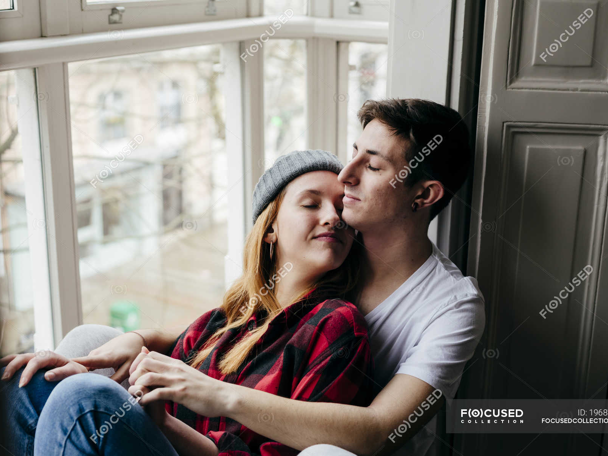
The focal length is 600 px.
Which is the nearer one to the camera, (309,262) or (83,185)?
(309,262)

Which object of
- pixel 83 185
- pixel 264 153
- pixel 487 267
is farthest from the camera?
pixel 83 185

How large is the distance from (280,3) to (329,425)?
186 centimetres

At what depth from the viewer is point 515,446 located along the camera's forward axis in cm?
172

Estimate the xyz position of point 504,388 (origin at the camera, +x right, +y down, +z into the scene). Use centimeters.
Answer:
(57, 46, 171)

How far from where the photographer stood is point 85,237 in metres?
3.13

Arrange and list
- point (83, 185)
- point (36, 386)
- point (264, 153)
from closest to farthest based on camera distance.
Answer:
point (36, 386), point (264, 153), point (83, 185)

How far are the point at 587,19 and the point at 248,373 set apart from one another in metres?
1.20

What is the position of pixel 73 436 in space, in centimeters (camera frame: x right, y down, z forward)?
(-43, 39, 112)

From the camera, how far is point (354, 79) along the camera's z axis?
261 centimetres

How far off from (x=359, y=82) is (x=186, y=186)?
117 centimetres

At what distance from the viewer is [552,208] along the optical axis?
1.59 m

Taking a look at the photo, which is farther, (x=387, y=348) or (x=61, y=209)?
(x=61, y=209)

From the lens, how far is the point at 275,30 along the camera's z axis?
7.73 ft

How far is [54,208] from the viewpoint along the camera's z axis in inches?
66.3

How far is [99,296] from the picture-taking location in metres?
3.22

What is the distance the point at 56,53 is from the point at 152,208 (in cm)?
182

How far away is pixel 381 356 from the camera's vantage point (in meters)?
1.44

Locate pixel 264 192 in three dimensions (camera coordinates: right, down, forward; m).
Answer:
(-0.10, -0.09, 1.56)

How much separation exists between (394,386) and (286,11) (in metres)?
1.72

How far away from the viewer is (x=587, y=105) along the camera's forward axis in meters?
1.51

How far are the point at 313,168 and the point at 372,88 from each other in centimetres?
121

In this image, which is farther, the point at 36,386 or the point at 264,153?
the point at 264,153
